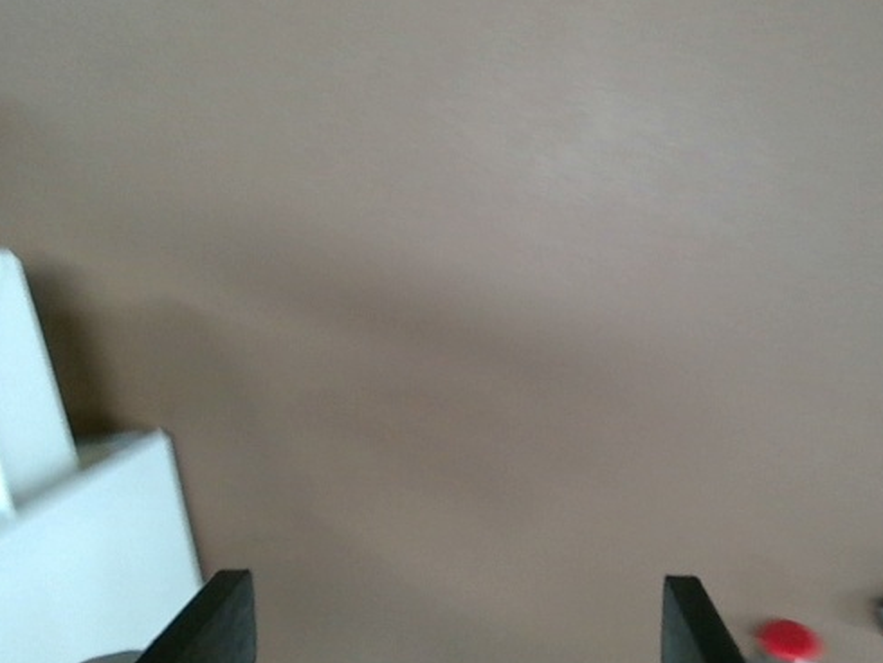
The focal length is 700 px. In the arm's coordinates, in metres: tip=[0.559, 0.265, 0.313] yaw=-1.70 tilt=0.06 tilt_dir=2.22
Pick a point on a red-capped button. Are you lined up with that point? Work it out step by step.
Red-capped button: at (790, 638)
Spot straight below the gripper: (509, 355)
Offset right in the image: about 0.196 m
Offset up in the image: about -0.201 m
Image right, in the arm's axes = (cos(yaw), sin(yaw)) = (cos(-1.70), sin(-1.70)) = (-0.129, -0.992)
Image up, in the arm's axes = (-sin(yaw), cos(yaw)) = (0.992, -0.129)
Move = offset right * image right + offset up * image up = 0.196 * (-0.129, -0.992) + (-0.201) * (0.992, -0.129) = (-0.225, -0.169) m
Target = tip + move = (0.559, 0.265) + (-0.225, -0.169) = (0.334, 0.096) m
Distance to move = sqrt((-0.225)^2 + (-0.169)^2) = 0.281 m
Lined up (within 0.02 m)? 0.281 >= 0.02, so no
